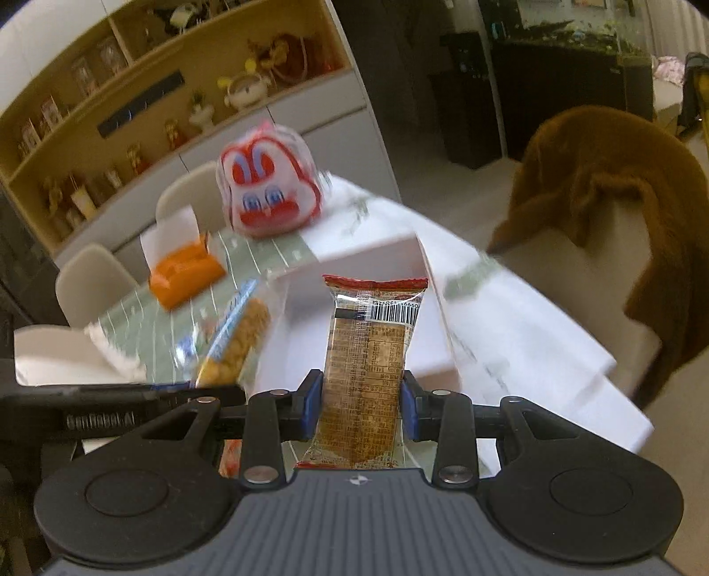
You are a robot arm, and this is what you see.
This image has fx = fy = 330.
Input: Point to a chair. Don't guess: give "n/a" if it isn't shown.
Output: (621, 222)
